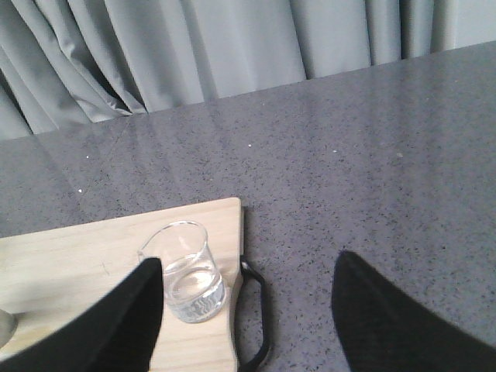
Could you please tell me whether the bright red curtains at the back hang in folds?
The curtains at the back do hang in folds, but they are pale grey rather than bright red.
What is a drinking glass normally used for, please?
Holding drinks
Move the jaws to point at the black handle seen at x=265, y=310: how far each way in centimeters?
1.2 cm to the right, then 12.1 cm down
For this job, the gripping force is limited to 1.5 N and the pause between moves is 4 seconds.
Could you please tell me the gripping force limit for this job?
1.5 N
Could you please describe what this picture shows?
A clear glass stands on a light wooden surface with a black handle at its side, on a dark speckled surface with pale curtains behind and two dark gripper fingers in the foreground.
